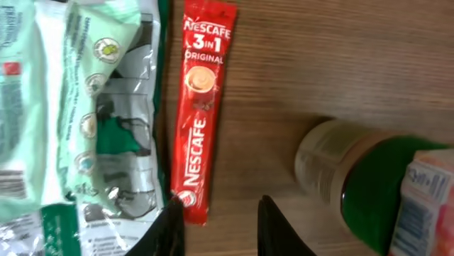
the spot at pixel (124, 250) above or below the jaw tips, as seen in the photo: below
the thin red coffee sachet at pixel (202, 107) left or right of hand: left
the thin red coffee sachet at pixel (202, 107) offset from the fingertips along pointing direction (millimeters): 73
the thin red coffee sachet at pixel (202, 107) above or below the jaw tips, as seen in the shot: above
